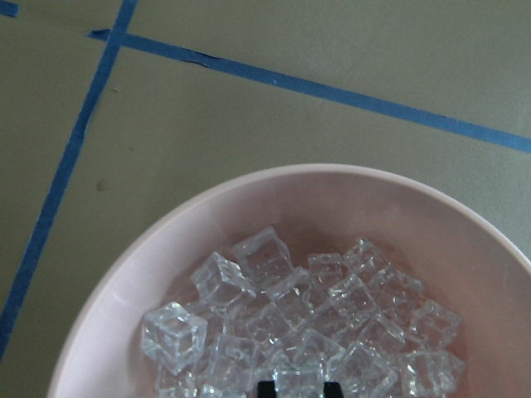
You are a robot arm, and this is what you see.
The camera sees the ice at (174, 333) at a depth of 18.9 cm.
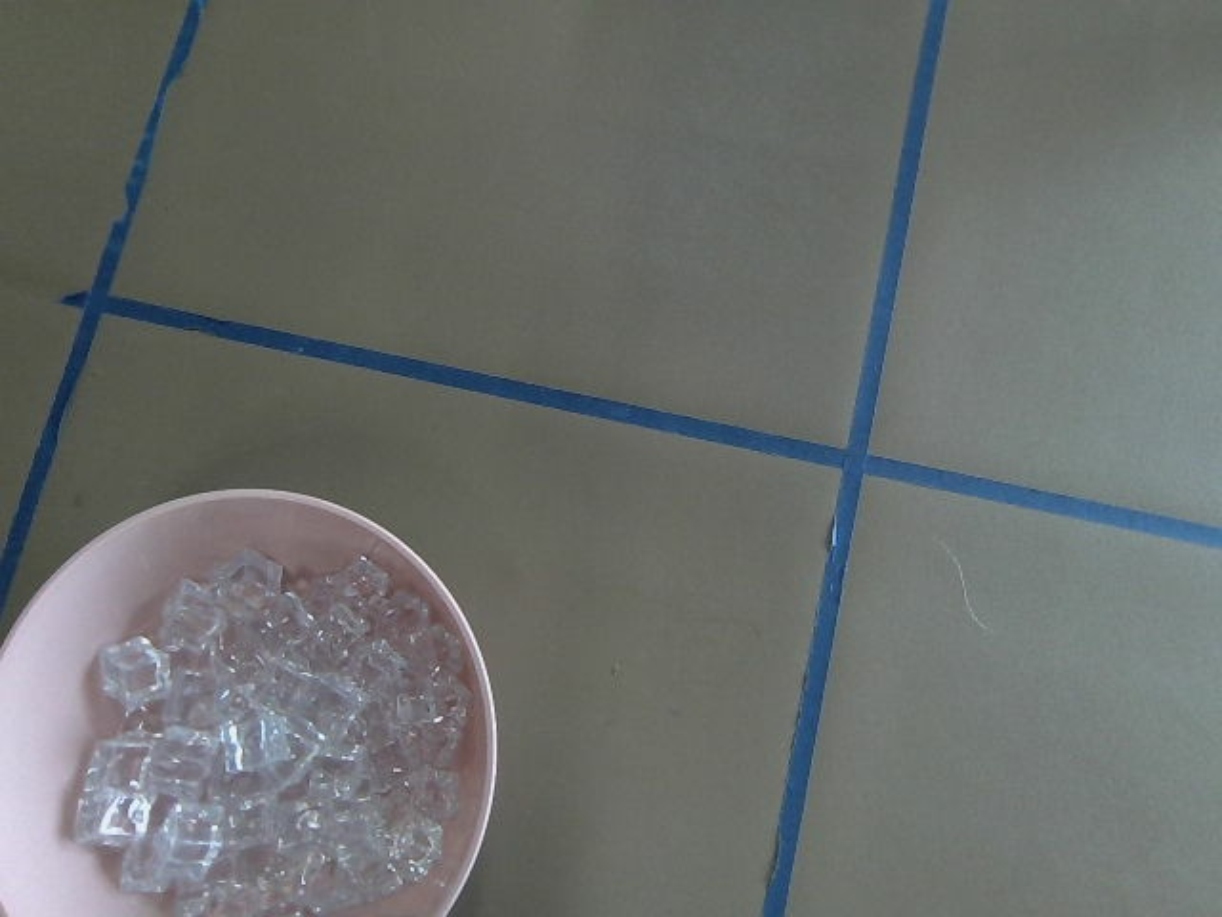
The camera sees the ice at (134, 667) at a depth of 39.1 cm.
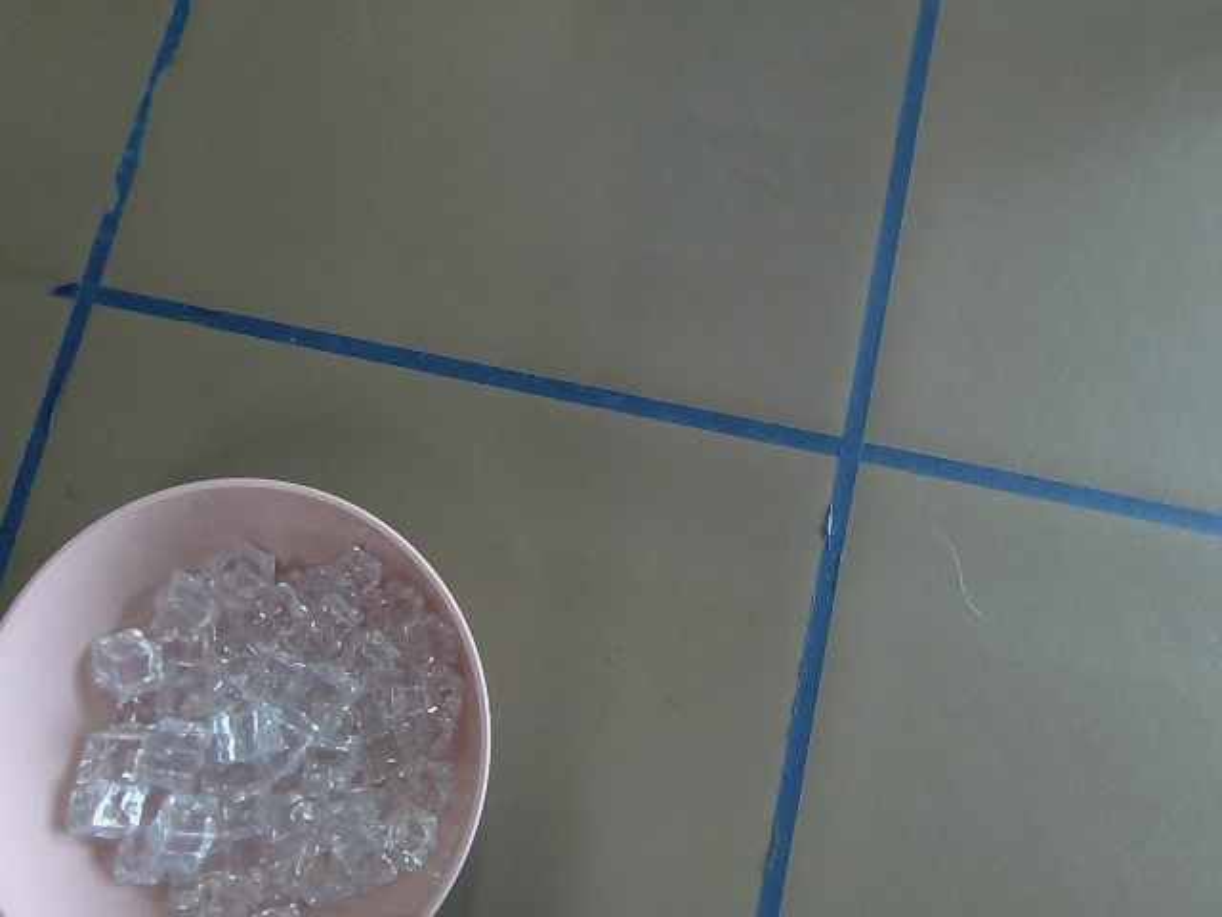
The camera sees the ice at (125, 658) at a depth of 39.0 cm.
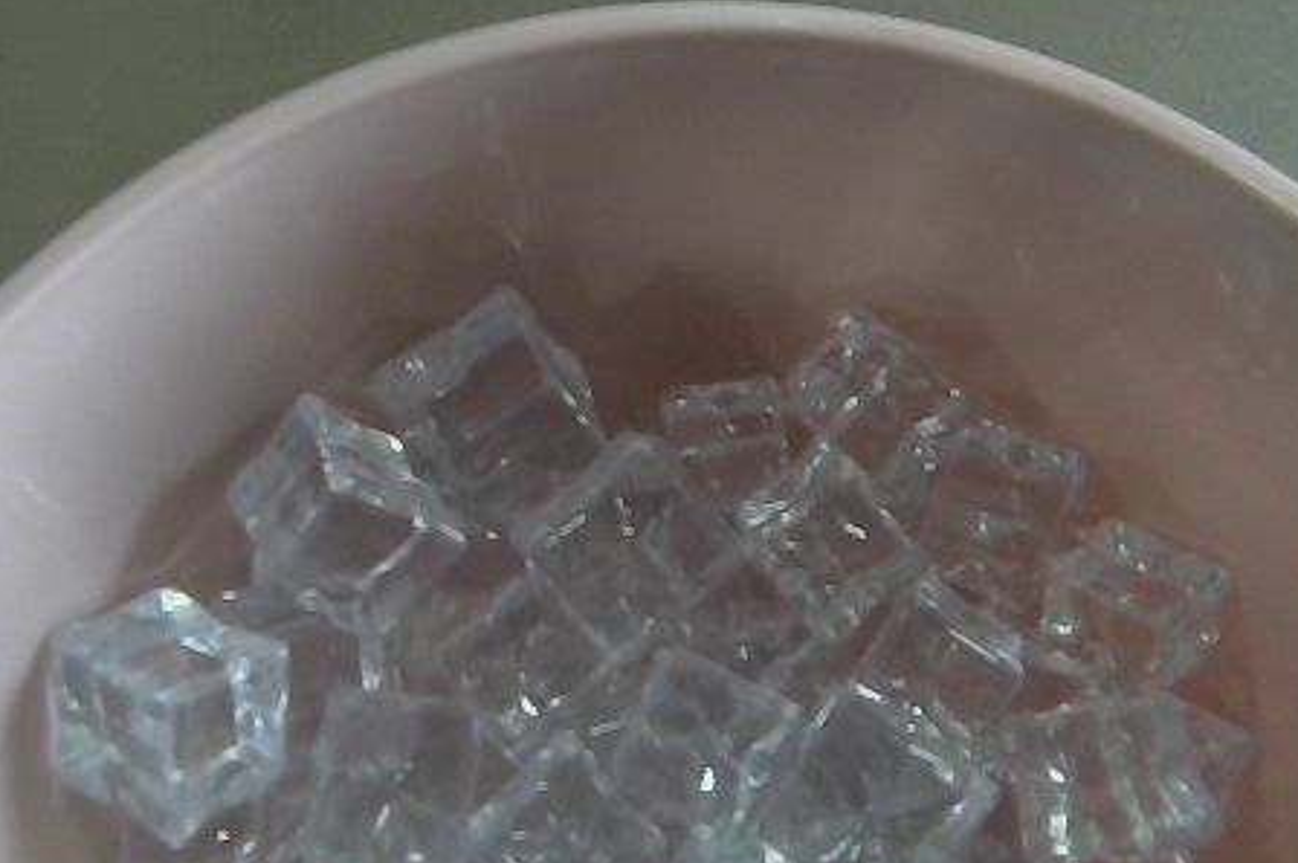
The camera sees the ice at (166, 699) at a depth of 17.7 cm.
